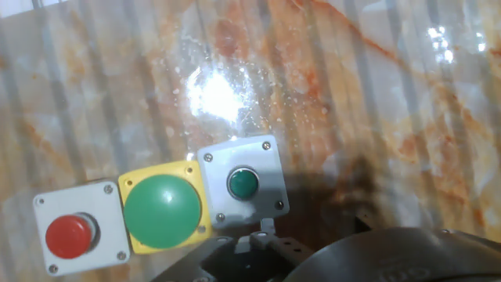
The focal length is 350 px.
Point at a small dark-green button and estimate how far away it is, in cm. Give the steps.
Pixel: (243, 181)
Edge pixels: (243, 168), (243, 200)
Span in the image = 200 − 168 = 32 px
Real span ≈ 2.6 cm
Depth = focal length × real span / span in the image = 350 × 2.6 / 32 = 28.4 cm
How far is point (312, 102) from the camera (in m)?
0.382
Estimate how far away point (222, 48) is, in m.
0.375
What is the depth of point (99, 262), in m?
0.303
